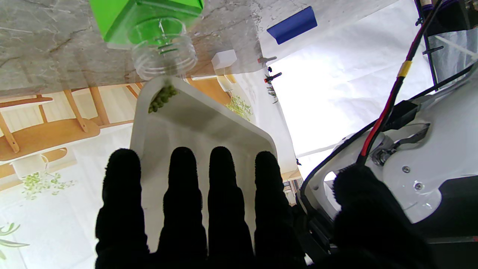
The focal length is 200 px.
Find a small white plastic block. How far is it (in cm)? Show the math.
Position in the image: (224, 58)
Opposite edges: (211, 62), (236, 56)
Size in pixels = √((236 - 211)² + (62 - 56)²) = 26 px
True size ≈ 7.6 cm
Distance from the camera = focal length · true size / size in pixels = 200 · 7.6 / 26 = 58.5 cm
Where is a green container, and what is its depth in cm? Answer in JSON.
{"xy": [143, 25], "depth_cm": 13.7}
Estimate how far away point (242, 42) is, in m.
0.57
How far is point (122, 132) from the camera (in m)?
0.51
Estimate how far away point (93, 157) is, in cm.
44.4
